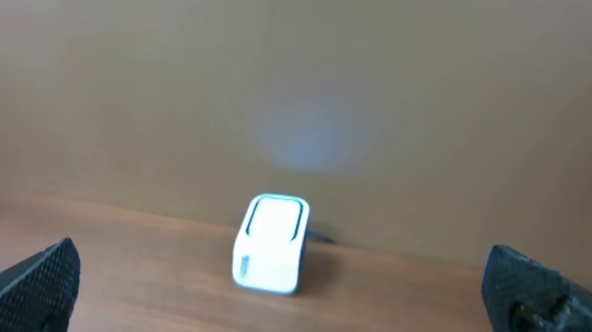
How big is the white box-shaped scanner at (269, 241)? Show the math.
Actual span ≈ 13.7 cm
Opposite edges: (261, 290), (278, 195)
Apparent span = √((278 - 261)² + (290 - 195)²) = 97 px
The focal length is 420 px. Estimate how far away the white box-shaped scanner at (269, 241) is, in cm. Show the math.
Depth = focal length × actual span / apparent span = 420 × 13.7 / 97 = 59.3 cm
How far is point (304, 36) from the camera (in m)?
0.627
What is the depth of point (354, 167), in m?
0.648
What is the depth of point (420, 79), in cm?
59.3
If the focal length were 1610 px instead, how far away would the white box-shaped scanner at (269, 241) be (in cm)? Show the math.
Depth = focal length × actual span / apparent span = 1610 × 13.7 / 97 = 227.4 cm
